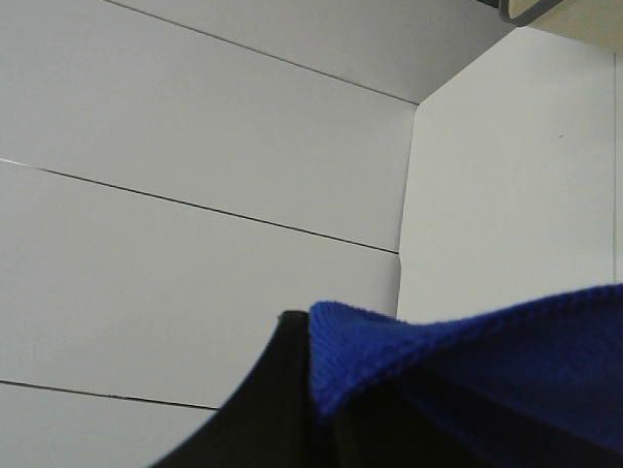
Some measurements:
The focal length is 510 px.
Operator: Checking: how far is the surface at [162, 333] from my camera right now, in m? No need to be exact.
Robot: About 1.06 m
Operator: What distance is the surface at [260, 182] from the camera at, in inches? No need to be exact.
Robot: About 46 in
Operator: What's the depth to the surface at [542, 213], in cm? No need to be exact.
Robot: About 81 cm
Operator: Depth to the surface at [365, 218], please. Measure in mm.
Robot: About 1253 mm
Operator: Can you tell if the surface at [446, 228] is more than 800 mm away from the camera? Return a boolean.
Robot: True
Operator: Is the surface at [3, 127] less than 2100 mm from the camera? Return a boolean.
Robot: True
